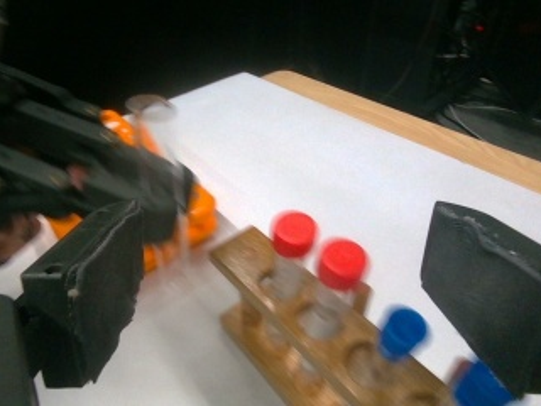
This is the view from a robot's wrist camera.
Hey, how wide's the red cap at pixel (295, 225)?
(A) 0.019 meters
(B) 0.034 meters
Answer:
A
